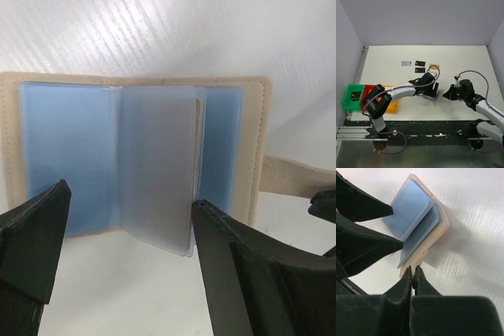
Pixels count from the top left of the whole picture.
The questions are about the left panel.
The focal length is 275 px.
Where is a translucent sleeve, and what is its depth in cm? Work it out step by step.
Pixel: (156, 164)
Edge pixels: (151, 243), (164, 86)
Span in the image = sqrt((164 - 151)^2 + (243 - 86)^2) = 158 px
Actual span: about 9.1 cm
Depth = focal length * actual span / span in the image = 275 * 9.1 / 158 = 15.8 cm
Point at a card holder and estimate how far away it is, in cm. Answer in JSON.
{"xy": [72, 157], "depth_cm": 16.1}
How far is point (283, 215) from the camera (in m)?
0.238
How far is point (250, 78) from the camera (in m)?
0.195
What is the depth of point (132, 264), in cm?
20.6
